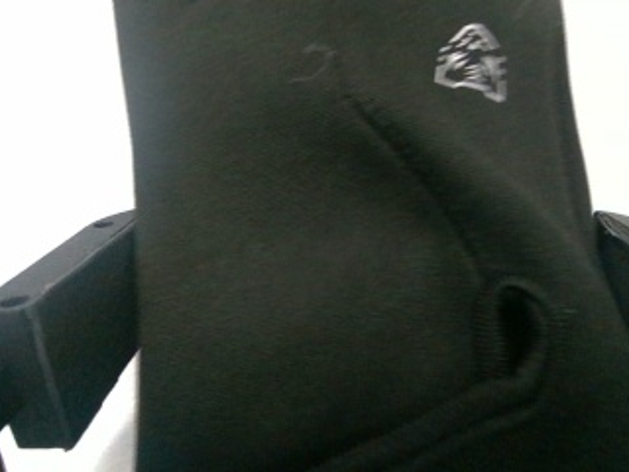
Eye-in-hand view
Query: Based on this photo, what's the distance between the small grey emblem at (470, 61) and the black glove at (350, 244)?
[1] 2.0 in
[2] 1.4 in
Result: [2] 1.4 in
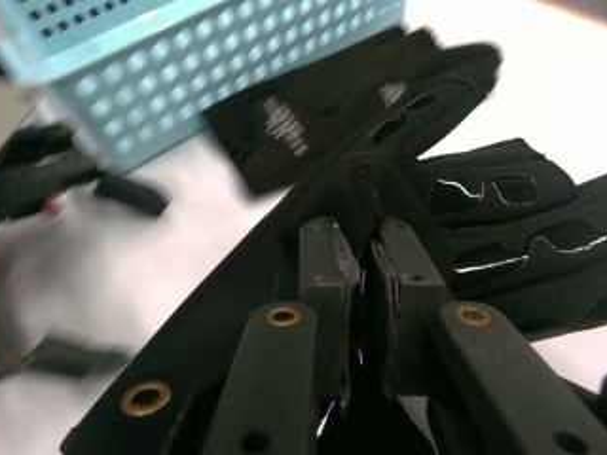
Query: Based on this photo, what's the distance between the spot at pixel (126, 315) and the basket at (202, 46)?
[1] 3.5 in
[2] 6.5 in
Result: [2] 6.5 in
